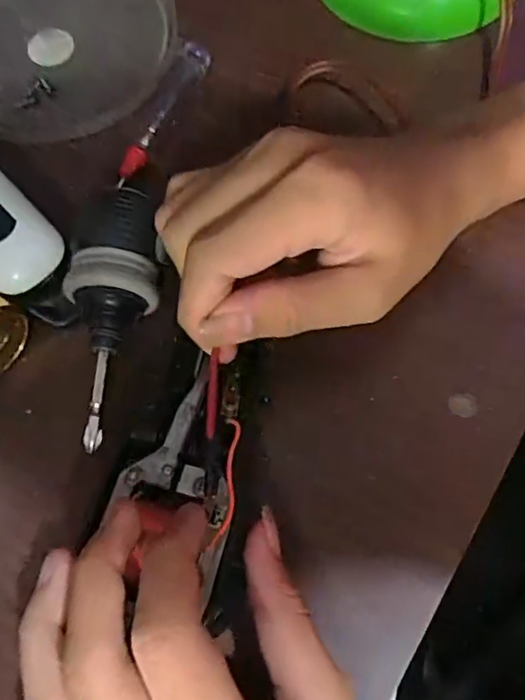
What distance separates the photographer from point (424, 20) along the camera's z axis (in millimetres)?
312

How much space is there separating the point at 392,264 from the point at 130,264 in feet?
0.340

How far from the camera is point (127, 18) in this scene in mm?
322

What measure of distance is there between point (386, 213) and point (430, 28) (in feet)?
0.617

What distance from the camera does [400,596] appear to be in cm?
21.4

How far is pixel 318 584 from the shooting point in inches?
8.56

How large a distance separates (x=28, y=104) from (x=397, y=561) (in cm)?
28.7

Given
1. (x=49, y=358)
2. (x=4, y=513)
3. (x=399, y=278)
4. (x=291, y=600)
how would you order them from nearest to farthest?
(x=291, y=600), (x=399, y=278), (x=4, y=513), (x=49, y=358)

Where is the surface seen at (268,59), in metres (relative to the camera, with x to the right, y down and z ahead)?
(0.004, -0.182, 0.365)

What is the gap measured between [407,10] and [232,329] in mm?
224

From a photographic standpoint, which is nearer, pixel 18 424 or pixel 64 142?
pixel 18 424

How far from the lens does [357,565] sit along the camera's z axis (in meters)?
0.220

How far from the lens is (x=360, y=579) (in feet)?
0.714

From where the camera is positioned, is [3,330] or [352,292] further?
[3,330]

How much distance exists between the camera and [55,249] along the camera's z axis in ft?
0.800

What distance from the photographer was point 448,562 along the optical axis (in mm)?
217

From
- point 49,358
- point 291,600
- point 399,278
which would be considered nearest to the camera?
point 291,600

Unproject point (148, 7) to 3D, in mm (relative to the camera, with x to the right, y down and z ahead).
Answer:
(-63, -188, 321)

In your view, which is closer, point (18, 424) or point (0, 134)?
point (18, 424)

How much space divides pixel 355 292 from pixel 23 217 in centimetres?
14.4

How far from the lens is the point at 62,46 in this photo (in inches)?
12.53

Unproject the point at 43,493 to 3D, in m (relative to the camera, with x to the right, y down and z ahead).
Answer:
(-0.089, 0.059, 0.232)

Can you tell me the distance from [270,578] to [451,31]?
30.0 centimetres
